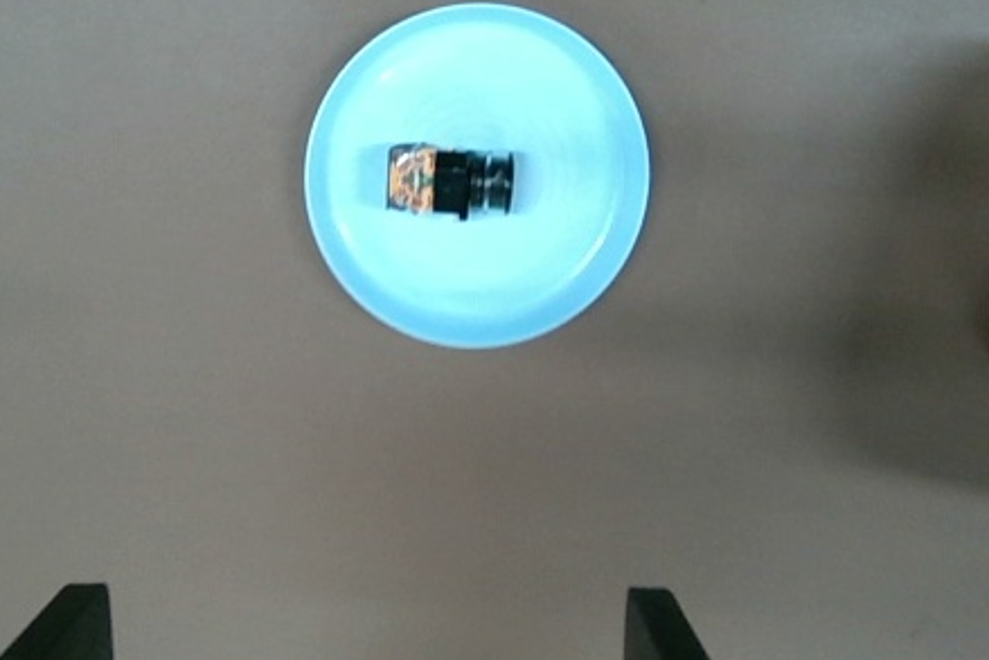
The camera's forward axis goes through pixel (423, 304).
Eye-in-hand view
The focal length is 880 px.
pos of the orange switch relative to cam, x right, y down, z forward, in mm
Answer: [15, -65, 460]
